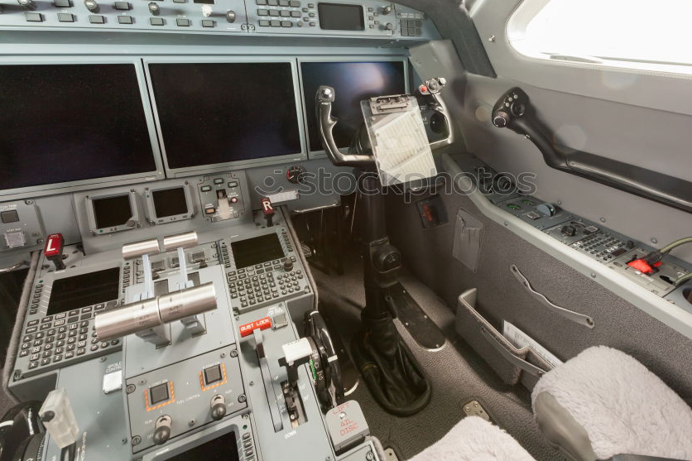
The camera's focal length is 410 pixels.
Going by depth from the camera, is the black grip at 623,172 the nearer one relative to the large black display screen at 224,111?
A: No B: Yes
B: Yes
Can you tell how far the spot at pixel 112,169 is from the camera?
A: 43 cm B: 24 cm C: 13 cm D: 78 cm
D: 78 cm
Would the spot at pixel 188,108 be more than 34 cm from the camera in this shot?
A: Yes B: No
A: Yes
